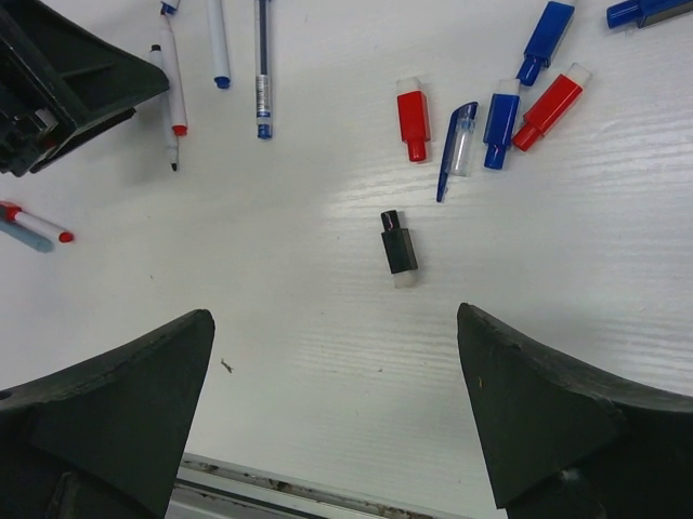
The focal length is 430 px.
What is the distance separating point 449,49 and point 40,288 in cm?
39.6

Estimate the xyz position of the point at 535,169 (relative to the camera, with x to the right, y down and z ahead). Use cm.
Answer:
(8.9, -4.4, 20.2)

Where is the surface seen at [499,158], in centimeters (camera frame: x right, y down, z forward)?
(7.1, -4.9, 20.1)

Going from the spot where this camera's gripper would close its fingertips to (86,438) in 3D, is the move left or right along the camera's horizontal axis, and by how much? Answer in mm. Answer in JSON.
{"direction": "left", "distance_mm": 43}

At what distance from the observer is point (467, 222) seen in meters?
0.218

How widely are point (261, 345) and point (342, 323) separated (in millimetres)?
63

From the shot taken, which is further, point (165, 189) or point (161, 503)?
point (165, 189)

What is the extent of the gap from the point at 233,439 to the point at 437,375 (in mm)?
159

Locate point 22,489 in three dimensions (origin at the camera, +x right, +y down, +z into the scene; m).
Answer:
(-0.050, 0.035, 0.065)

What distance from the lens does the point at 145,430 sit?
3.96 inches

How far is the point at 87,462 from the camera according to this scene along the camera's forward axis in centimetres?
7.8

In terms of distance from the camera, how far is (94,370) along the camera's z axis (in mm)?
90

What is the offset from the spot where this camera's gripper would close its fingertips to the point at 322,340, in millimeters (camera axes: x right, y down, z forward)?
(-11, 28, 112)

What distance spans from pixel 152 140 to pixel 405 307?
0.222m

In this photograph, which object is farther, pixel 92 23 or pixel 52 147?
pixel 92 23

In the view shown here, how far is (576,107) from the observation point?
0.631 ft

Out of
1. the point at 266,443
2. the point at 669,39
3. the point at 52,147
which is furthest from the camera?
the point at 266,443

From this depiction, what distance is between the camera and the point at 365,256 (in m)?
0.244

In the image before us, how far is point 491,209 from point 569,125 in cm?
5.0

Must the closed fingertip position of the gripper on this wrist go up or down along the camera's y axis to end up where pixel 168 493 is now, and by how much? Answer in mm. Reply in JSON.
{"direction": "down", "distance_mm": 43}

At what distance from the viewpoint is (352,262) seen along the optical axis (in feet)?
0.812

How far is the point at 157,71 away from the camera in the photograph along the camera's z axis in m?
0.270

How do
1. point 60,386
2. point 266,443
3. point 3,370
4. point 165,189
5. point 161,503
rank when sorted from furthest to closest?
point 3,370 > point 165,189 > point 266,443 > point 161,503 > point 60,386

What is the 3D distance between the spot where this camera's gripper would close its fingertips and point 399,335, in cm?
9.8

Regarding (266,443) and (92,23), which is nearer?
(266,443)

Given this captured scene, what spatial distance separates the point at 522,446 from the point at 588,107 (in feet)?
0.533

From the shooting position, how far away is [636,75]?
182mm
